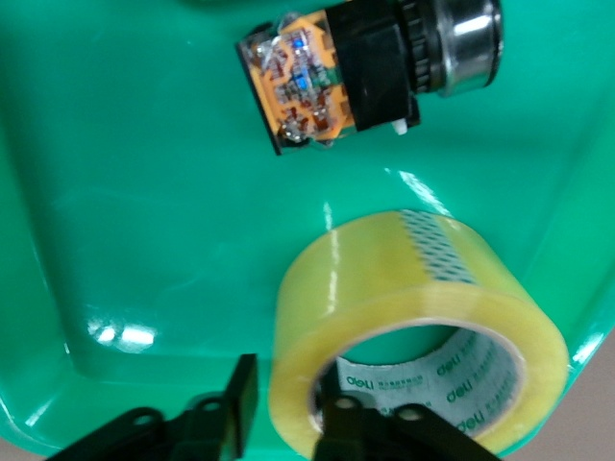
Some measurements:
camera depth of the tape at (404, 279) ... 12 cm
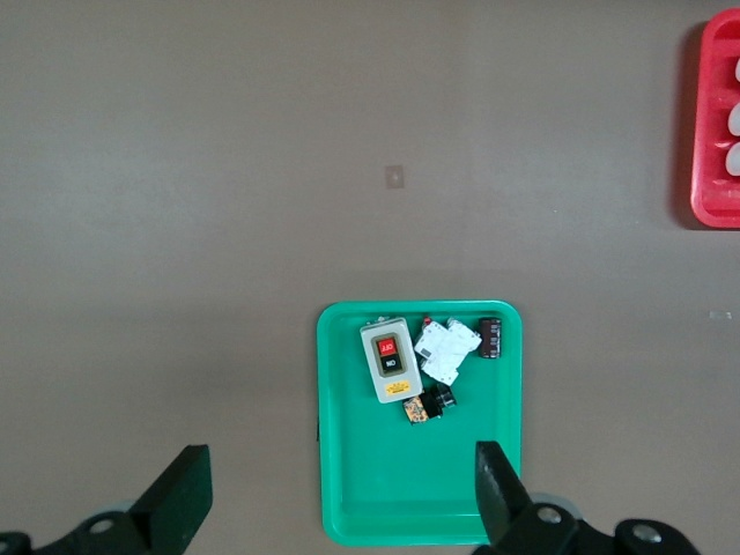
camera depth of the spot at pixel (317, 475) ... 62 cm
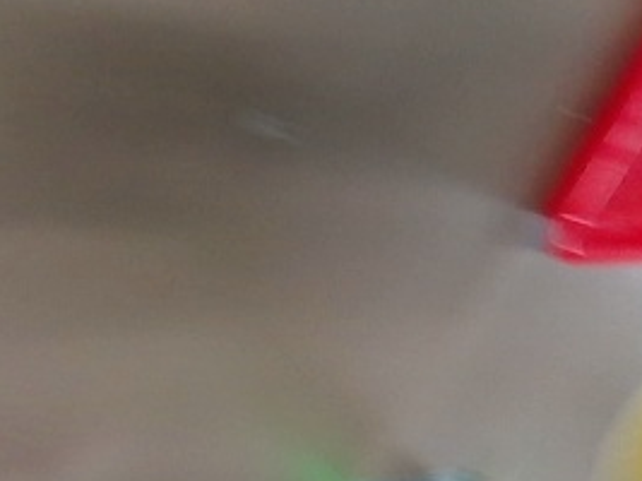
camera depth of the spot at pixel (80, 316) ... 59 cm
